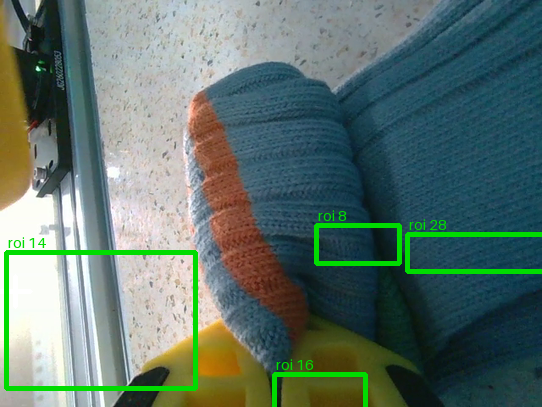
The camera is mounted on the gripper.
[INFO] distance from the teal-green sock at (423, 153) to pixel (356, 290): 37 mm
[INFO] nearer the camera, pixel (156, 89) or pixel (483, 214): pixel (483, 214)
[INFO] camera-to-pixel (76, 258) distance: 253 mm
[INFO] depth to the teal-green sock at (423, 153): 80 mm
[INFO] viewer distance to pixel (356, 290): 77 mm
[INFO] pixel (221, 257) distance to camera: 73 mm
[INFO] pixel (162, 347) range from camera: 169 mm
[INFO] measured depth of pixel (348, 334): 76 mm
